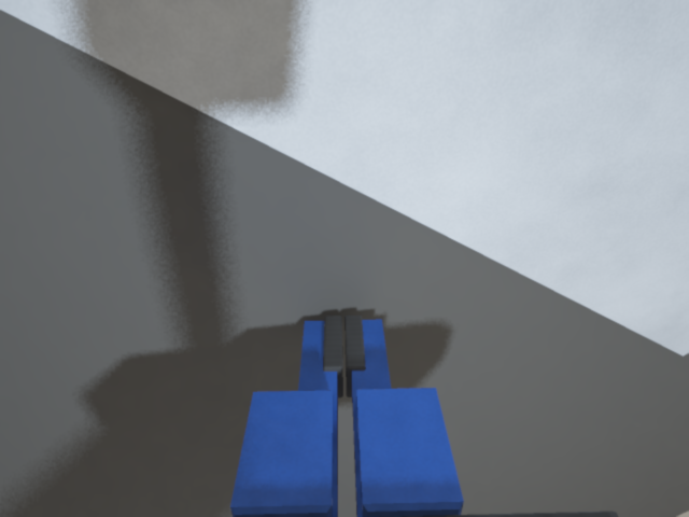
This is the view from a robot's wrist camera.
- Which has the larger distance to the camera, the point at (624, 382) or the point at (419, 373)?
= point at (624, 382)
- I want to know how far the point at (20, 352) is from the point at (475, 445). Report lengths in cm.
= 22.3
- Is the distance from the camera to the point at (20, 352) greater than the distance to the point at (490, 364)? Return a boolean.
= false
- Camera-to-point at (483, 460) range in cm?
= 27.5
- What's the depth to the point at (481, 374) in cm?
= 20.5
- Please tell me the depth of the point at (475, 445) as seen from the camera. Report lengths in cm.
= 25.7
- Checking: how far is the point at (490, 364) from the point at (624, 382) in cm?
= 9.5
